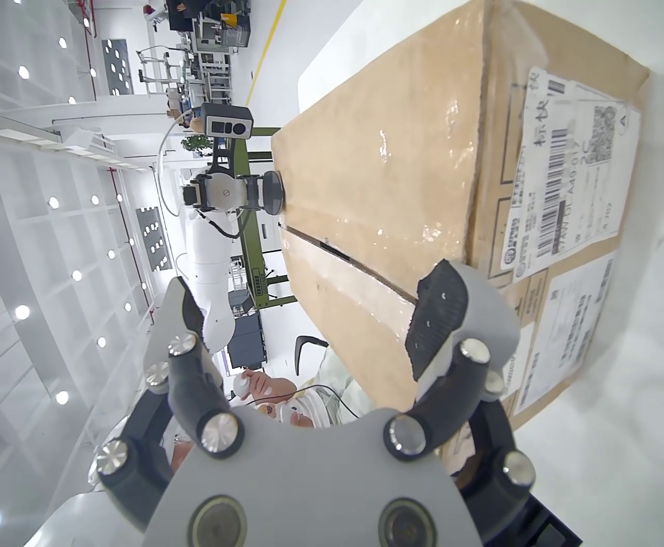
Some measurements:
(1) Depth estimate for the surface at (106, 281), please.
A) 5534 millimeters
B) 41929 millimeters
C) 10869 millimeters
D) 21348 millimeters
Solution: A
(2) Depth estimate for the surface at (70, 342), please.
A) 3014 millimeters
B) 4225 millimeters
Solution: B
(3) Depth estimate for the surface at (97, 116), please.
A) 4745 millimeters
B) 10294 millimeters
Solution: A
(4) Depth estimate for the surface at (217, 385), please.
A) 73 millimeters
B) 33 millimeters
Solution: A
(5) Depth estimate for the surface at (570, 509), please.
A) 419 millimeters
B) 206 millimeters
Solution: B
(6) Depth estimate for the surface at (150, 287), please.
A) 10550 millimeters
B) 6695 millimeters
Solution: B
